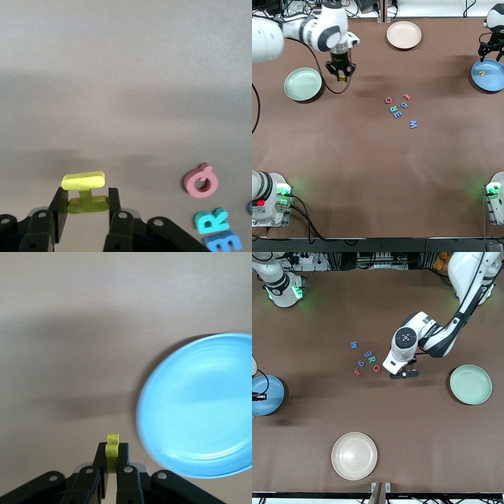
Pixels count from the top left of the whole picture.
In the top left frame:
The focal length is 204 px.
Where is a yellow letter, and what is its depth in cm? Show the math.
Location: (83, 182)
Endpoints: (82, 172), (86, 212)
Apparent size = √((86 - 82)² + (212 - 172)²) = 40 px
Real size ≈ 2.9 cm
Depth = focal length × real size / apparent size = 204 × 2.9 / 40 = 14.8 cm
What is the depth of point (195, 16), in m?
0.175
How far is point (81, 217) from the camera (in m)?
0.241
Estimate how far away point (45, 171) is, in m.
0.225
